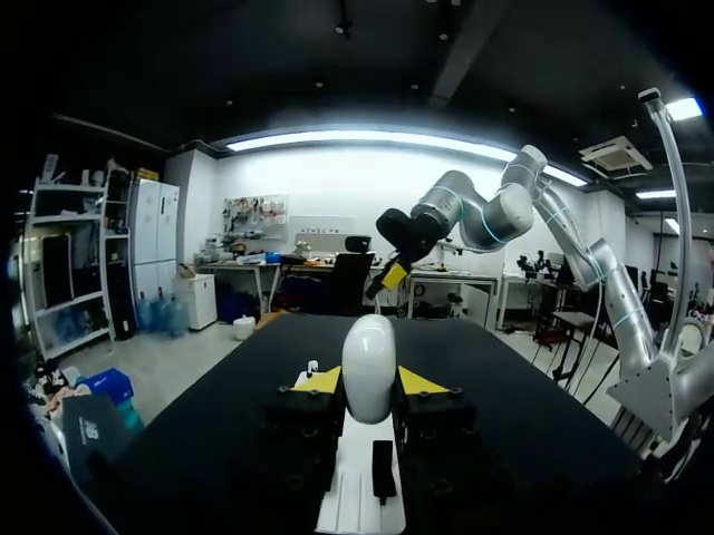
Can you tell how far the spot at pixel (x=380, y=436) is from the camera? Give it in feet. Approximately 0.8 feet
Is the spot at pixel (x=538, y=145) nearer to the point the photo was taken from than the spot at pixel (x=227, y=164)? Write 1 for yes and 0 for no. 1
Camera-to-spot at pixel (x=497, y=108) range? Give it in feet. Approximately 7.9 feet
